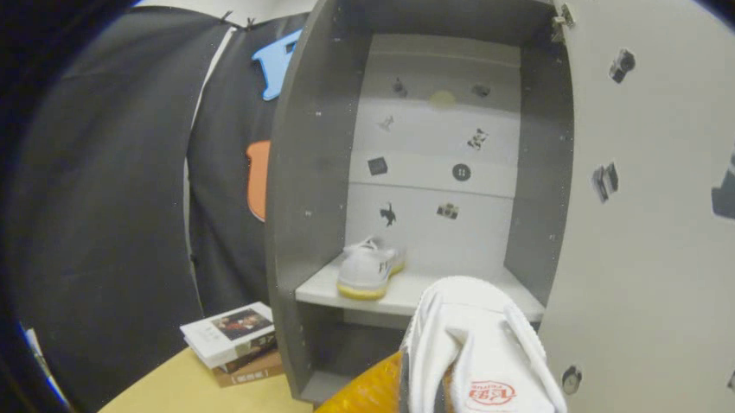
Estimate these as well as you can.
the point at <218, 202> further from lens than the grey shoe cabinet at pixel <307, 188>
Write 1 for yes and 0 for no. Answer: 1
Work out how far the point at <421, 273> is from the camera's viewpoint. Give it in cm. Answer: 47.0 centimetres
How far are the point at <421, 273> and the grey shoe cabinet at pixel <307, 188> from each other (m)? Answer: 0.255 metres
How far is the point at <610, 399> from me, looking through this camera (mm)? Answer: 102 millimetres
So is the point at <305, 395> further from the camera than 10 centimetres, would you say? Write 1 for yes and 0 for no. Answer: 1
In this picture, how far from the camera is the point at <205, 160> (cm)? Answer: 82.1 centimetres
